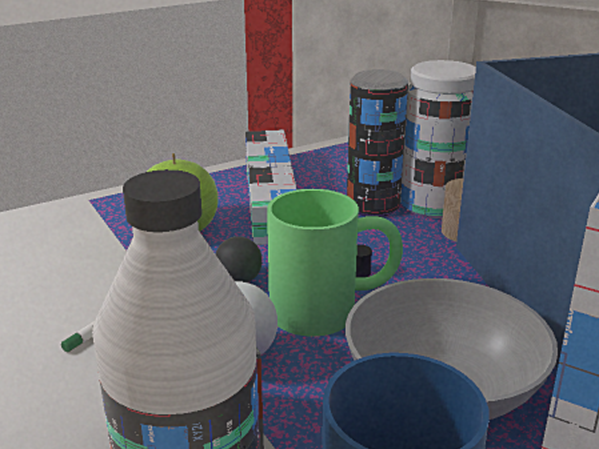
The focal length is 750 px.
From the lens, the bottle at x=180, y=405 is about 299 millimetres away.
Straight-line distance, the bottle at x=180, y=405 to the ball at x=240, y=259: 304 millimetres.
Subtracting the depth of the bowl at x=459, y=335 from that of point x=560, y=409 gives -197 millimetres.
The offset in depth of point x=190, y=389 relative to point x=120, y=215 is -440 millimetres.
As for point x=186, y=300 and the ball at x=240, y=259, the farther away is the ball at x=240, y=259.
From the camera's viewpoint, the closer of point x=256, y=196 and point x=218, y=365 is point x=218, y=365.
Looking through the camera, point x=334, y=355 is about 540 millimetres away.
